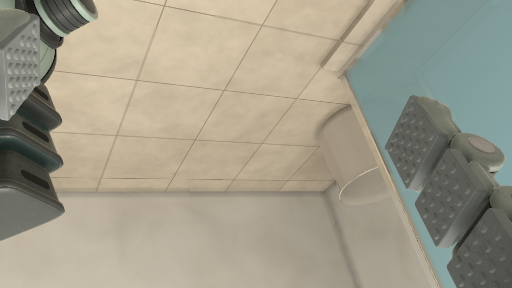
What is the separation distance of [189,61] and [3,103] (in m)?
1.817

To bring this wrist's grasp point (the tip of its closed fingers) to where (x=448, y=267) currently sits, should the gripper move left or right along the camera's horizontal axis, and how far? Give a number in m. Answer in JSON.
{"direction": "right", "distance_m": 0.058}

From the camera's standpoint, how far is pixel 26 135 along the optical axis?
2.335ft

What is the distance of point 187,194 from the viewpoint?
9.319ft

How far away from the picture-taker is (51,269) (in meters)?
2.254

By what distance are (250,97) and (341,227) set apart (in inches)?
55.22

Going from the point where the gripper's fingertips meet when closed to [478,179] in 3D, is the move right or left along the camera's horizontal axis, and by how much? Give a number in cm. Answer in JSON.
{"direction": "right", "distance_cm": 6.5}

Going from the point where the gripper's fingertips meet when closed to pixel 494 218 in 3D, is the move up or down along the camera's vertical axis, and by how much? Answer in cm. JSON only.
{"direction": "down", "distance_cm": 3.5}

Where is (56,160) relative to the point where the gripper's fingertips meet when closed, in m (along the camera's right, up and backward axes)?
(-0.325, -0.046, -0.620)

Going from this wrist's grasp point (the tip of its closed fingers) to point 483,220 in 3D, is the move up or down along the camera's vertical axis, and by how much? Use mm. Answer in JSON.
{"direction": "down", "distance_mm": 36}

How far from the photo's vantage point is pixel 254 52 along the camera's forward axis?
1.945m

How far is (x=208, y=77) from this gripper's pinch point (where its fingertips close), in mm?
1889

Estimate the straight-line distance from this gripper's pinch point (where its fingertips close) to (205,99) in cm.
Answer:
200.4

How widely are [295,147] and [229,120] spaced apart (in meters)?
0.558

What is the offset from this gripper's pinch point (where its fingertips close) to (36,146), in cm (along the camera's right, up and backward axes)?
(-33.9, -2.2, -57.9)

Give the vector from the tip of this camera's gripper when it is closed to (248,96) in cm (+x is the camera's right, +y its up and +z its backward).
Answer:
(-2.8, 20.8, -204.3)

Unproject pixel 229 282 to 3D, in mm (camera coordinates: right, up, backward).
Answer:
(-151, -790, -2625)

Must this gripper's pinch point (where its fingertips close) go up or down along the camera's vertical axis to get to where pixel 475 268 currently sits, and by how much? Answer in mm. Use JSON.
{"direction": "down", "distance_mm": 48}

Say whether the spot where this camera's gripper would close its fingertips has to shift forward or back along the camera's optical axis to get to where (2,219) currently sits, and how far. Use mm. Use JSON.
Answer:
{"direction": "forward", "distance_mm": 552}

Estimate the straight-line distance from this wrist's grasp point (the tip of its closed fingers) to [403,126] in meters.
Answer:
0.059
